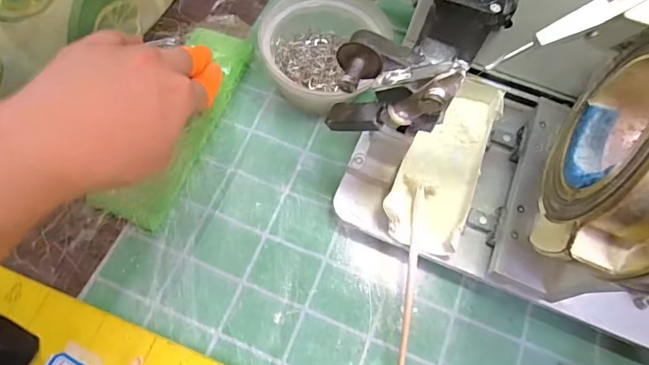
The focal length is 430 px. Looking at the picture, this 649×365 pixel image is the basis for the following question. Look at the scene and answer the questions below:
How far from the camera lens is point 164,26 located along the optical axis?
15.11 inches

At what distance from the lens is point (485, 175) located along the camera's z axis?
0.333 m

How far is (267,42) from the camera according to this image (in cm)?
33.1

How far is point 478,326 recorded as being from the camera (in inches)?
11.88

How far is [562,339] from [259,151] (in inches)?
10.09

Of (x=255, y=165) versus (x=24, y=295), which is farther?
(x=255, y=165)

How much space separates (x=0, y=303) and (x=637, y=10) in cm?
37.6

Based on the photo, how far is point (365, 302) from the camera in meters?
0.301

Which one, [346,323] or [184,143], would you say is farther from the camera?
[184,143]

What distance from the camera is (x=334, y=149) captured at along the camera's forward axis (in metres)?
0.352

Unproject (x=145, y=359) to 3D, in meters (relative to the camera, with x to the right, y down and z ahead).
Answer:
(-0.113, 0.111, 0.258)

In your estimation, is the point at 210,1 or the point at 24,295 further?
the point at 210,1

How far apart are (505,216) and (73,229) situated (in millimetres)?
304

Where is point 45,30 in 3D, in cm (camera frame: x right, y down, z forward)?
(-19.2, -10.5, 28.8)

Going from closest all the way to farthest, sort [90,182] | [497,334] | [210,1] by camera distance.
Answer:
[90,182], [497,334], [210,1]

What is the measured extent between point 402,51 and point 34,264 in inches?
11.04

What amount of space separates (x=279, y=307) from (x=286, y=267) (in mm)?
29

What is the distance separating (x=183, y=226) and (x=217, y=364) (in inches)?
3.97

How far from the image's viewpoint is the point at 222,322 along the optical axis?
0.932 ft

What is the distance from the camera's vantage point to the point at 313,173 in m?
0.341

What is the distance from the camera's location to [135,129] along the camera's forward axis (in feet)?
0.747

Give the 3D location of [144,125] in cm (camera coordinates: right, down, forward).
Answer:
(-9.9, -3.1, 23.2)

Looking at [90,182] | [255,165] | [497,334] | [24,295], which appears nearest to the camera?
[90,182]
